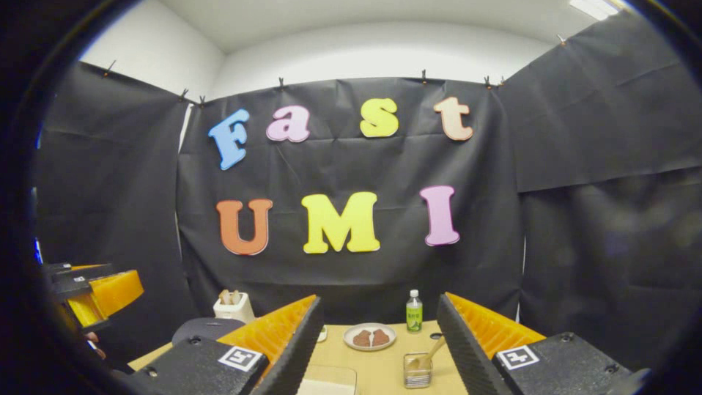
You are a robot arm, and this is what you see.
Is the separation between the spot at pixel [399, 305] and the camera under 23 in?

no

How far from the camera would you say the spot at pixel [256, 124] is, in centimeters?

116.4 cm

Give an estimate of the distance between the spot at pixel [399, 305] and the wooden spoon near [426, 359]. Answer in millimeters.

554 mm

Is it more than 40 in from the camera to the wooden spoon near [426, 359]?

no

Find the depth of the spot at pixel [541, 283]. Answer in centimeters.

78.1 cm

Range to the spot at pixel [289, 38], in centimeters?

167.6 cm

